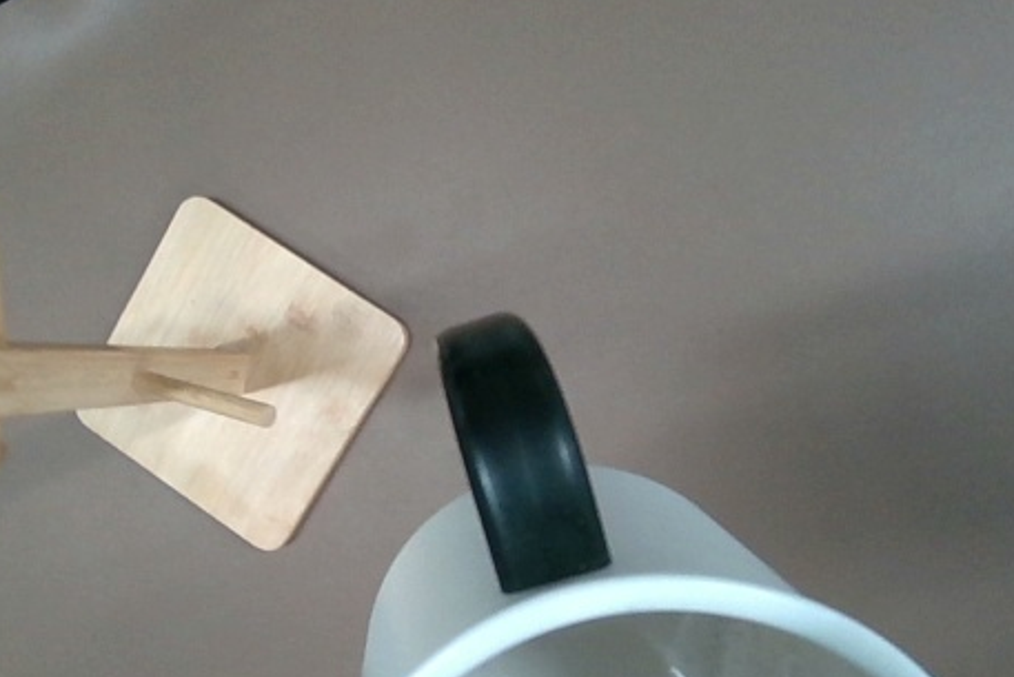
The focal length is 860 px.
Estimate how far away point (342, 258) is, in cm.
50.3
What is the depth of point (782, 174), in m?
0.448
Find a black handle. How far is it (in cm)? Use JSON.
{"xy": [526, 473], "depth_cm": 11.4}
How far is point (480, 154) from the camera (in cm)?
48.0
